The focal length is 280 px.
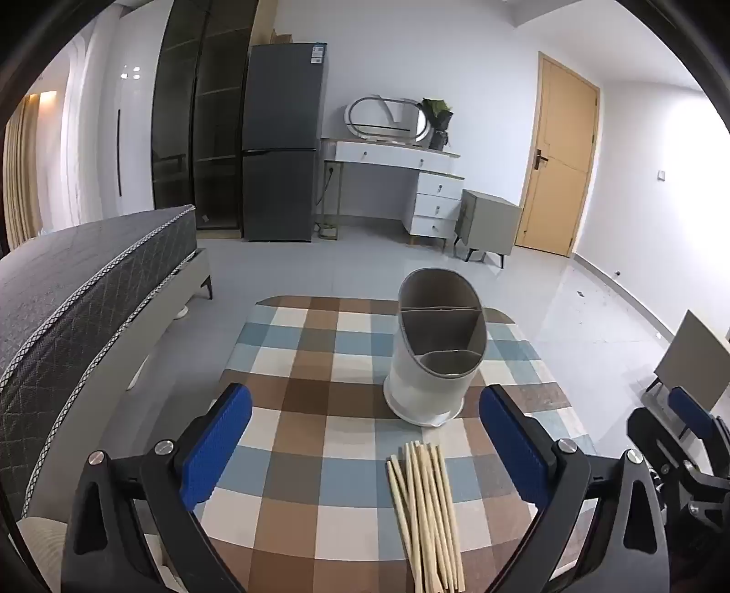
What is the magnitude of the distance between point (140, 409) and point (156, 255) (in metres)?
0.490

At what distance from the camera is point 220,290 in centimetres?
123.6

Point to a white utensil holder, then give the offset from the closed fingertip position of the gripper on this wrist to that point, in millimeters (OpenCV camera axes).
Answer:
(434, 360), offset (78, 20, 174)

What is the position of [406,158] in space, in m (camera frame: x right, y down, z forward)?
(0.276, -0.993, 1.627)

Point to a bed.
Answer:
(86, 292)

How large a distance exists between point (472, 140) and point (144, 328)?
2513mm

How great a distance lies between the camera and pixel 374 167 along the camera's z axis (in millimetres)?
2071

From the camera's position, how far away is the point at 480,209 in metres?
1.648

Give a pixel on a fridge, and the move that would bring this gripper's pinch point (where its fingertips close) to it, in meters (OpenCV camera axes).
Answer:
[280,151], offset (-0.515, -1.021, 1.350)

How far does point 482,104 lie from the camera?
1.743 meters

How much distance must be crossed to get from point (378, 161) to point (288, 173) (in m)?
0.577

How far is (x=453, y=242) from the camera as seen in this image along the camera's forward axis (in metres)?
2.148

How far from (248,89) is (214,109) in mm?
318

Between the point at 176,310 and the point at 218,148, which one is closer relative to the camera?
the point at 176,310

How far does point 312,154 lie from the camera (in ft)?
4.999

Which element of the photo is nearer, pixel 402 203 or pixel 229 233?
pixel 229 233

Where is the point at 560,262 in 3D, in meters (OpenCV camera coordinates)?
(1.975, -0.491, 2.314)

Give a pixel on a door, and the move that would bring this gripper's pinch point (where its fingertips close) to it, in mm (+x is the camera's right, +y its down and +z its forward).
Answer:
[559, 159], offset (1935, -1538, 1862)

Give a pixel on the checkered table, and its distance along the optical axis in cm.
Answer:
(300, 438), 31.6 cm

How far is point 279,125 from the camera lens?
1.382m

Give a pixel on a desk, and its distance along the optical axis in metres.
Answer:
(439,184), 1.749 metres

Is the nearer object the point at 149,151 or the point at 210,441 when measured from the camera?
the point at 210,441

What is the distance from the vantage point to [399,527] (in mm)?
229
